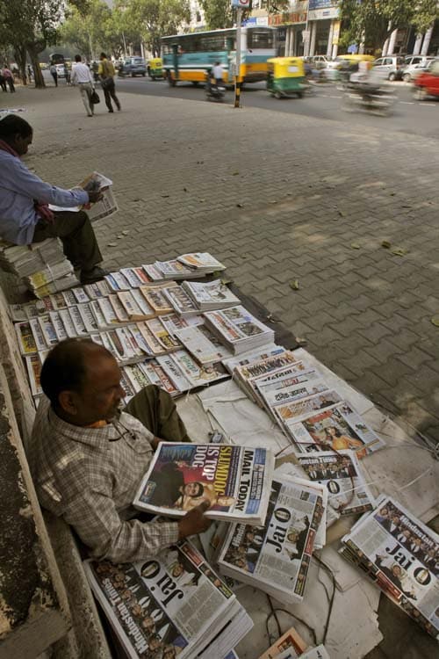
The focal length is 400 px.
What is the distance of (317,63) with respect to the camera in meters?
27.5

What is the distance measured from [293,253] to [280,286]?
0.76 meters

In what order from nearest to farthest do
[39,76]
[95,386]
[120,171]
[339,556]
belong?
[95,386]
[339,556]
[120,171]
[39,76]

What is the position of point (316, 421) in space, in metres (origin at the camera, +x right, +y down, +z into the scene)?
(0.58, 0.55, 2.36)

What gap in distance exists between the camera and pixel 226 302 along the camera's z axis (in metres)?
3.32

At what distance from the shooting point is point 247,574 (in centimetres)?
157

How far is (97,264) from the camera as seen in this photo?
12.9 feet

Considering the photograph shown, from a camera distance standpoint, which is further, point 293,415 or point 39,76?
point 39,76

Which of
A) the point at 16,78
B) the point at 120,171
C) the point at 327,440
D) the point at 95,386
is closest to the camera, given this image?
the point at 95,386

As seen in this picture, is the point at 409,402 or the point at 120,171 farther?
the point at 120,171

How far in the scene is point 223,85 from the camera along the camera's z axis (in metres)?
17.3

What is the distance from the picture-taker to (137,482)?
1574 millimetres

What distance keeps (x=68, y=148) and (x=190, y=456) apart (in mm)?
9839

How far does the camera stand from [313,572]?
1.70 meters

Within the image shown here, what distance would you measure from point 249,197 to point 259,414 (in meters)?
4.38

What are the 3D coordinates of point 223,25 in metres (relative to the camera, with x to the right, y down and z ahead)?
(0.38, -29.26, 38.09)

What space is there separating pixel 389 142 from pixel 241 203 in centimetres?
504

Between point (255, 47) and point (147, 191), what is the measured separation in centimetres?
1506

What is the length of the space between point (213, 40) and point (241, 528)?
71.7 feet

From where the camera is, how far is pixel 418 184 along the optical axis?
621 centimetres

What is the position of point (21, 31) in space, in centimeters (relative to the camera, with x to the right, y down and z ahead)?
(-1118, -1683, 2236)

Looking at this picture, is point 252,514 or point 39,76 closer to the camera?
point 252,514

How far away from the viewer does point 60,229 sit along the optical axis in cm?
357
